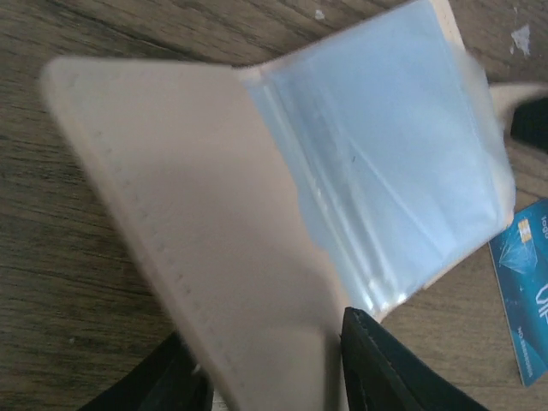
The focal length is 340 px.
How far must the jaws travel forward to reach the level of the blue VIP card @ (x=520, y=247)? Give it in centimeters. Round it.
Roughly 7 centimeters

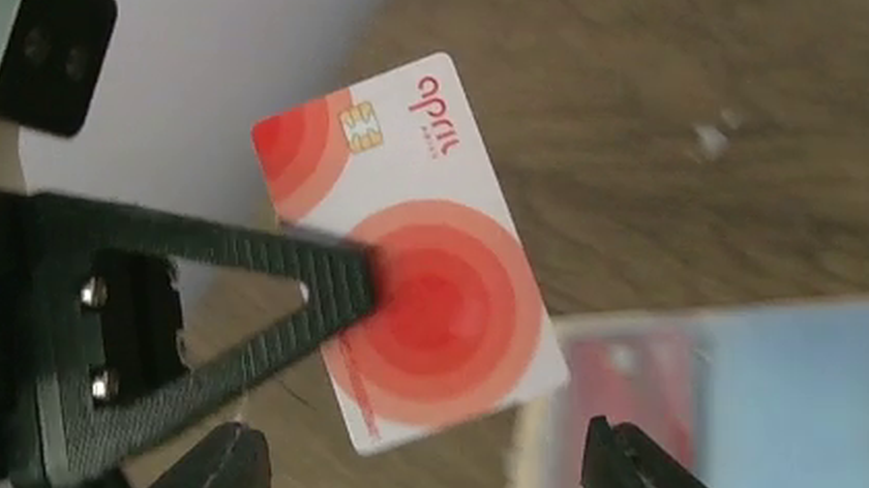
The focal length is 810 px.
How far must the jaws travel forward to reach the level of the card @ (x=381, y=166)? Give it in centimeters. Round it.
Roughly 11 centimeters

